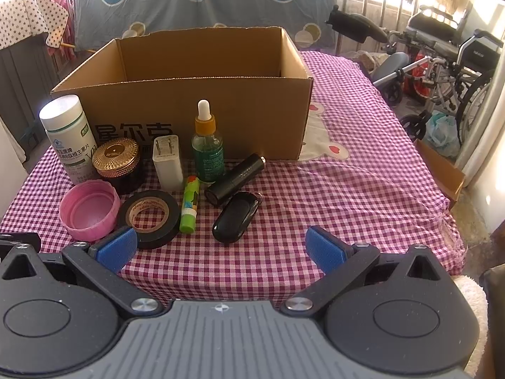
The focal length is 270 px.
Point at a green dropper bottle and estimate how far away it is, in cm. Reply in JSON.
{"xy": [207, 147], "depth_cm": 26.6}
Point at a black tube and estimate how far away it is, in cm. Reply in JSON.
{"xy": [235, 179], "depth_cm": 28.0}
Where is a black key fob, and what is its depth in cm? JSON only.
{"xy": [235, 221], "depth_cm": 24.6}
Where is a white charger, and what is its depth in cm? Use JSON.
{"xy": [168, 161], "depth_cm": 26.5}
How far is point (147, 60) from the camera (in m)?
0.447
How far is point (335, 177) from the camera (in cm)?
29.6
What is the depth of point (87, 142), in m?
0.278
